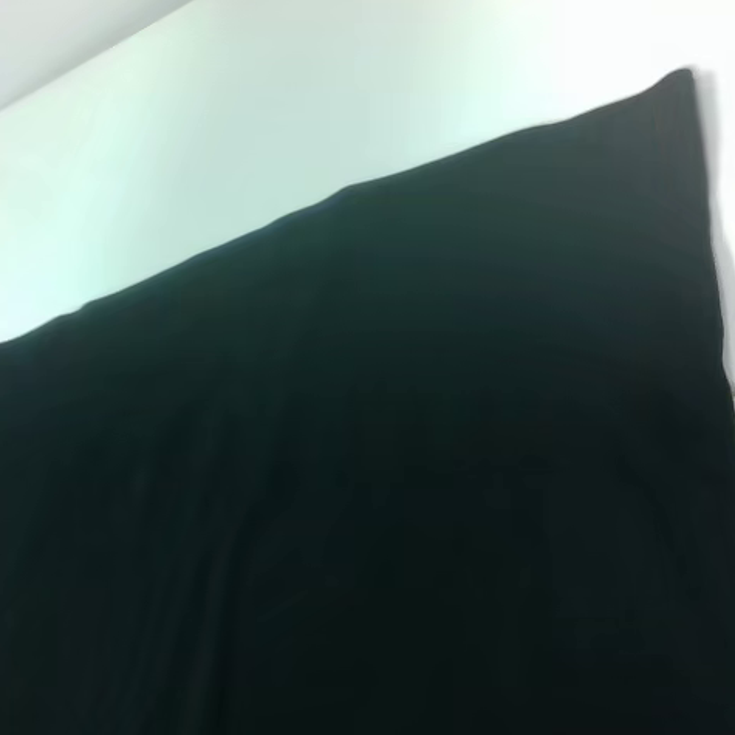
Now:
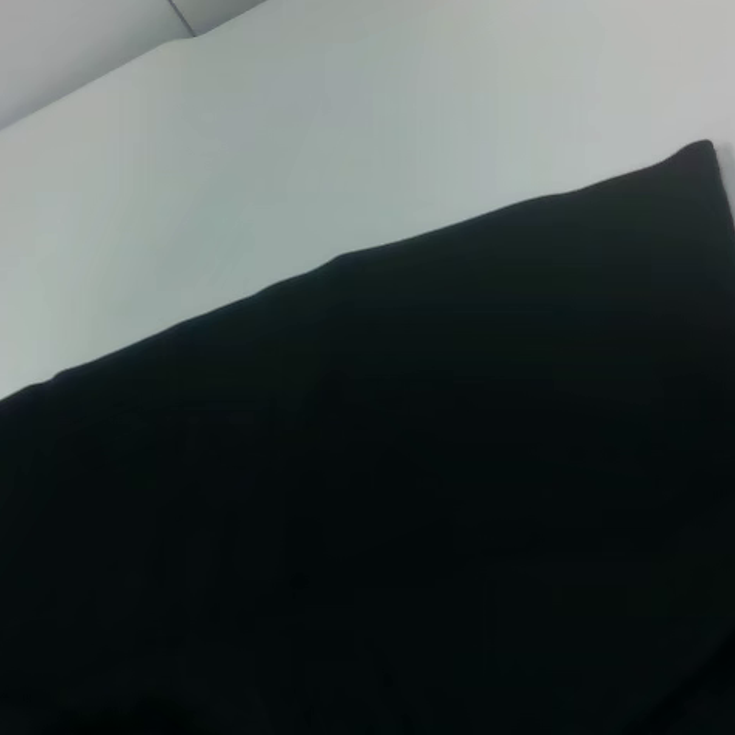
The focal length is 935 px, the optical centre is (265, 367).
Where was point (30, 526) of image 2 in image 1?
[52, 439]
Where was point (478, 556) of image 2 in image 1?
[441, 451]
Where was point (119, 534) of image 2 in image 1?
[130, 443]
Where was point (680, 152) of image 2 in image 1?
[661, 81]
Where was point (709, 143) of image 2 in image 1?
[688, 71]
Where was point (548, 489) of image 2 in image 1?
[508, 391]
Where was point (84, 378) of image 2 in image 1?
[108, 307]
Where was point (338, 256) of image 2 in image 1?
[343, 188]
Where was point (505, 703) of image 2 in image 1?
[451, 575]
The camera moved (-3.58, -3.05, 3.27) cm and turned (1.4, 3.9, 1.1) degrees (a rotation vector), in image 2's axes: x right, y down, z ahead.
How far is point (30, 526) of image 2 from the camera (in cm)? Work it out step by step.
In image 1: (52, 439)
Lens distortion: small
Corrected for the turn = (52, 439) rotated by (-1.4, -3.9, -1.1) degrees = (-15, 468)
Shift in y = 468 − 526 = -58 px
Pixels from centre = 468 − 367 = 101 px
Depth = (focal length × move down − pixels from centre × move ahead) ÷ shift = (935 × (-3.05) − 101 × 3.27) ÷ (-58) = (-2851.75 − 330.27) ÷ (-58) = -3182.02 ÷ (-58) = 54.9 cm
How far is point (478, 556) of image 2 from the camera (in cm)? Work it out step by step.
In image 1: (441, 451)
Lens distortion: small
Corrected for the turn = (441, 451) rotated by (-1.4, -3.9, -1.1) degrees = (378, 470)
Shift in x = 378 − 478 = -100 px
Pixels from centre = 378 − 265 = 113 px
Depth = (focal length × move right − pixels from centre × move ahead) ÷ shift = (935 × (-3.58) − 113 × 3.27) ÷ (-100) = (-3347.3 − 369.51) ÷ (-100) = -3716.81 ÷ (-100) = 37.2 cm
